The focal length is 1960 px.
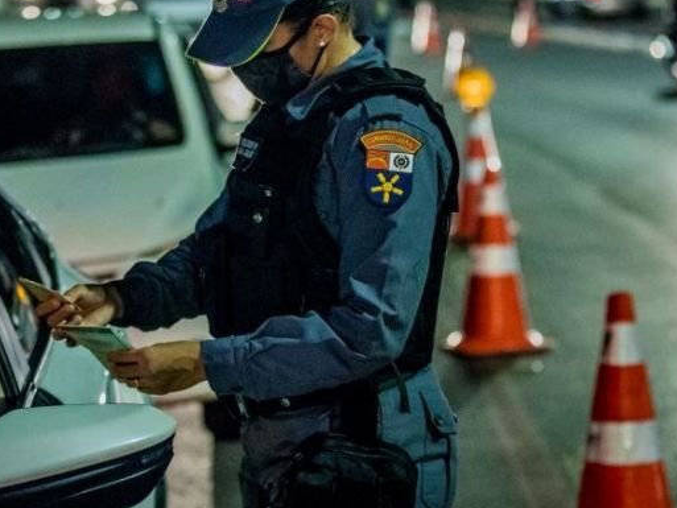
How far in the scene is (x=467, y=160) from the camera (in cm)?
1226

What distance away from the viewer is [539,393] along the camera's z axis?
8.19 m

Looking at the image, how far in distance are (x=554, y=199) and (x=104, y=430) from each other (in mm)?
11621

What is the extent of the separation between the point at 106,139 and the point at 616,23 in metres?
40.5

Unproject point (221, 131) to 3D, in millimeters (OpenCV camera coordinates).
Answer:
(-495, -517, 8234)

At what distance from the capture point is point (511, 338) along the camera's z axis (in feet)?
29.0

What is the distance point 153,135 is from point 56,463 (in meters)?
5.45

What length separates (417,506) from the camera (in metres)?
3.32

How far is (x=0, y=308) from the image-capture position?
403 centimetres

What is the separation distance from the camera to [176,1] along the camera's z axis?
26790 mm

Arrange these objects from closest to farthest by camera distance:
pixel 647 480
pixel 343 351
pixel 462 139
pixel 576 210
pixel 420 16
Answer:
pixel 343 351, pixel 647 480, pixel 576 210, pixel 462 139, pixel 420 16

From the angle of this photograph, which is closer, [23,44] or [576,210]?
[23,44]

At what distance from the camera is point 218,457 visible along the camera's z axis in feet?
23.5

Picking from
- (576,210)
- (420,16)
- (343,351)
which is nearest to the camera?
(343,351)

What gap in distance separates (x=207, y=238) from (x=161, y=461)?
682mm

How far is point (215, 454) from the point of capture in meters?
7.19

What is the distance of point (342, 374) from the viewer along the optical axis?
3085mm

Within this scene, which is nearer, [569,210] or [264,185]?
[264,185]

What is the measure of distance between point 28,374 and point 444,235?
1.02 meters

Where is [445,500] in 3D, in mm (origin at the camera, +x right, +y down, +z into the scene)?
(182, 421, 3359)

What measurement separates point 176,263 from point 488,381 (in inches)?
191

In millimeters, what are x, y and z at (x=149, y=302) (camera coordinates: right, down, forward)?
(-348, 90, 3608)

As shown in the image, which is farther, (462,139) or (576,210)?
(462,139)
